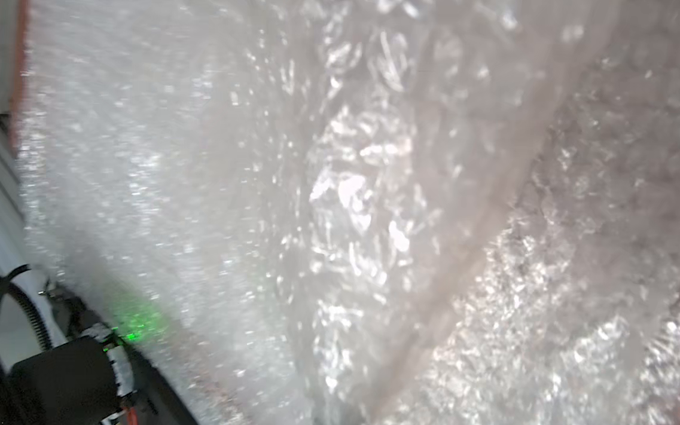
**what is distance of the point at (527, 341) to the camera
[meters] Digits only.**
0.147

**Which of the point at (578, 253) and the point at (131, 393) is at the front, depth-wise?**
point at (578, 253)

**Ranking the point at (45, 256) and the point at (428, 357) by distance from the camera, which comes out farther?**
point at (45, 256)

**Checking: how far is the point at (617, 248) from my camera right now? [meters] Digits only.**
0.127

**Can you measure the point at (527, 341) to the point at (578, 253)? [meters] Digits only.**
0.036

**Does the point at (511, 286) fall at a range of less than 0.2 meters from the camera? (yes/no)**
yes

